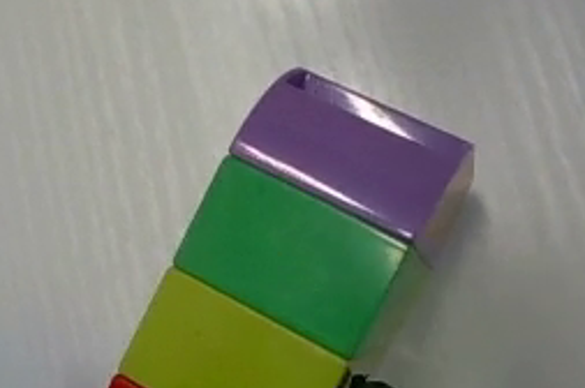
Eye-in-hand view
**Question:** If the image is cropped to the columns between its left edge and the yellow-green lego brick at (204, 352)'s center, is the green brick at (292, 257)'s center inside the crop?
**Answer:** no

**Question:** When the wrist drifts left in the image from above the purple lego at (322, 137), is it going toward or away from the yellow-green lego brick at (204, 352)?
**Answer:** toward

